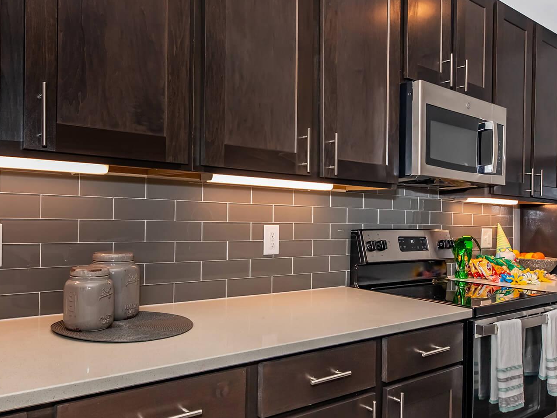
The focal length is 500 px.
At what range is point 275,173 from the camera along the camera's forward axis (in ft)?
5.67

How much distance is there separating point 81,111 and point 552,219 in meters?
3.08

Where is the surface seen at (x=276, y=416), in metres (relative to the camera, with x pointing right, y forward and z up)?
(-0.01, 1.34, -0.56)

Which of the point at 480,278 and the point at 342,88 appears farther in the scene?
the point at 480,278

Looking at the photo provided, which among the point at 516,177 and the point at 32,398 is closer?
the point at 32,398

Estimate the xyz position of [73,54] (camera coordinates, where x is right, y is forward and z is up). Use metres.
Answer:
(-0.53, 1.31, 0.40)

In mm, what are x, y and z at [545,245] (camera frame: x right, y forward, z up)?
(1813, 3313, -247)

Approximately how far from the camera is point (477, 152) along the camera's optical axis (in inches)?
94.7

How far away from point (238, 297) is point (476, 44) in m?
1.72

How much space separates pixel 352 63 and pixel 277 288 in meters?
0.98

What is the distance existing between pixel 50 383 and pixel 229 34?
113 cm

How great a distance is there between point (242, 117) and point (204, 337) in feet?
2.33

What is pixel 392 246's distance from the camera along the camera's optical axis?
246 cm

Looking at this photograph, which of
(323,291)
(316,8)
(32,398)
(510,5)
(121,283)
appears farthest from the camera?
(510,5)

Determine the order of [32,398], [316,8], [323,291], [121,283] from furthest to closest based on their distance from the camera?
[323,291] > [316,8] > [121,283] > [32,398]

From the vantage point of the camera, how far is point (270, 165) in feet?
5.60

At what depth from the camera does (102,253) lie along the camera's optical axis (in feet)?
4.94

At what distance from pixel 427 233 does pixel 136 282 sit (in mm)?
1645

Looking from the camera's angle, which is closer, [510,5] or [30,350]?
[30,350]

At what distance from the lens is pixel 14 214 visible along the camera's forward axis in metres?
1.52

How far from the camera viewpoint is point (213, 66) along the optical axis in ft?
5.13

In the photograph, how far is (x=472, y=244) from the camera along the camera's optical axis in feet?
9.03

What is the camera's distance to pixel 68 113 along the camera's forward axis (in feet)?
4.28
